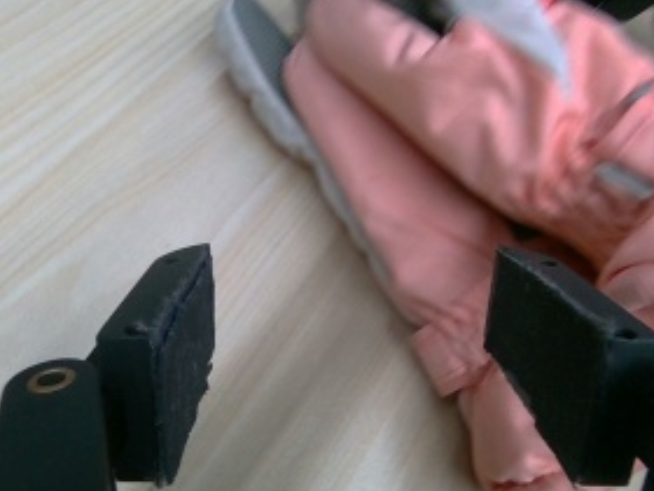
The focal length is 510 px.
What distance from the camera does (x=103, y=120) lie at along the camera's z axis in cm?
18.8

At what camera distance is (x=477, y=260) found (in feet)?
0.569

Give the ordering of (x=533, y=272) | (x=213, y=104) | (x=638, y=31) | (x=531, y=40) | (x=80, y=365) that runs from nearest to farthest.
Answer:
(x=80, y=365), (x=533, y=272), (x=531, y=40), (x=213, y=104), (x=638, y=31)

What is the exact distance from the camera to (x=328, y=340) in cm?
17.2

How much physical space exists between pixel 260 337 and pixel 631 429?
0.379ft

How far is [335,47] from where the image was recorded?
0.175m

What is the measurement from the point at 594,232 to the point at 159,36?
181 millimetres

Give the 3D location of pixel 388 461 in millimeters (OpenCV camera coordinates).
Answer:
(20, 69, 161)

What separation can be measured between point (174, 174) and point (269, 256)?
4.7 cm

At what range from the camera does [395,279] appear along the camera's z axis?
6.86 inches

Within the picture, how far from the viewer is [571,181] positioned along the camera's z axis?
0.503ft

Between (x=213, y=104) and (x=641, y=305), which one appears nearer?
(x=641, y=305)

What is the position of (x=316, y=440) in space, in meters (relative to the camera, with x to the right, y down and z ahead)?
(-0.003, 0.061, 0.159)

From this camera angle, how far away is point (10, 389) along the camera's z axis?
0.206ft

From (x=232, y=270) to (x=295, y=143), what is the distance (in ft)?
0.178

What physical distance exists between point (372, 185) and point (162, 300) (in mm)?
113

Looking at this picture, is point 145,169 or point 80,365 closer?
point 80,365

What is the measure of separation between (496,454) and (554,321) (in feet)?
0.275

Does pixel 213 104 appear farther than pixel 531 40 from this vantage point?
Yes

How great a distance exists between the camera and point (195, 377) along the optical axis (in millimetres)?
89

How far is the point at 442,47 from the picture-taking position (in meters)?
0.154

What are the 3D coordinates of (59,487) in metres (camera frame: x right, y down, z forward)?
(-0.027, 0.024, 0.049)

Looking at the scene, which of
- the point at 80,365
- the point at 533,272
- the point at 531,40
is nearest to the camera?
the point at 80,365
